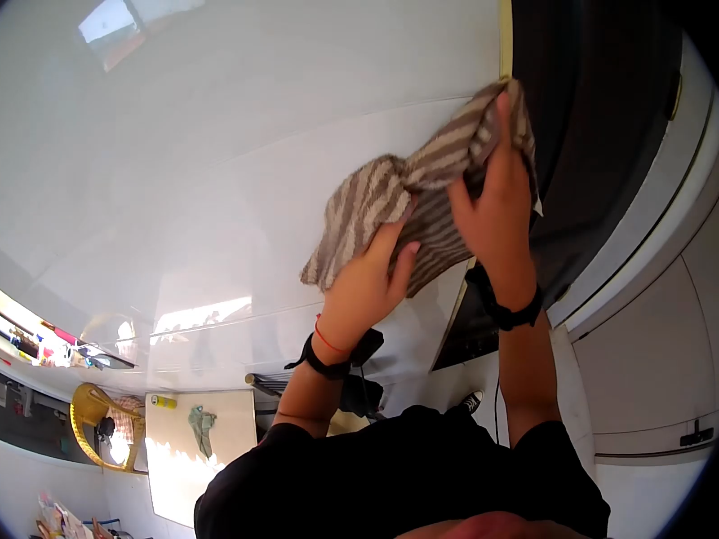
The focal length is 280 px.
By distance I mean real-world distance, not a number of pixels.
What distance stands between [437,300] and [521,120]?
4.299 feet

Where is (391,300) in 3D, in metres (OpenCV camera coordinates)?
(0.033, 0.032, 0.284)

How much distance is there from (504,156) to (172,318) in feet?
5.299

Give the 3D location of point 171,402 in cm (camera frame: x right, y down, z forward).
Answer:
(-94.8, 69.9, 105.2)

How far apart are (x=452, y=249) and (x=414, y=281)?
0.247 feet

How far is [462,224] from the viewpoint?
246 mm

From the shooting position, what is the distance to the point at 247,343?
1.229 meters

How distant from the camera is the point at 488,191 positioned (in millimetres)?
217

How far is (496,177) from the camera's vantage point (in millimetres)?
207

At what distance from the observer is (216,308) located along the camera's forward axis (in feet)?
4.612

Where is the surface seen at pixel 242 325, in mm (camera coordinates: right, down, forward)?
(-586, 285, 1284)

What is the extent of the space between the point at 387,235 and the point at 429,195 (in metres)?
0.080

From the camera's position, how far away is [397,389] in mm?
1474

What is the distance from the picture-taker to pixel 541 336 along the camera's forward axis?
273mm

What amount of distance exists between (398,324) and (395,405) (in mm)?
478

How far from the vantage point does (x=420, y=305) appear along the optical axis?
4.916ft

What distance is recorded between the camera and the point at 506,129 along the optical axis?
18.4 centimetres
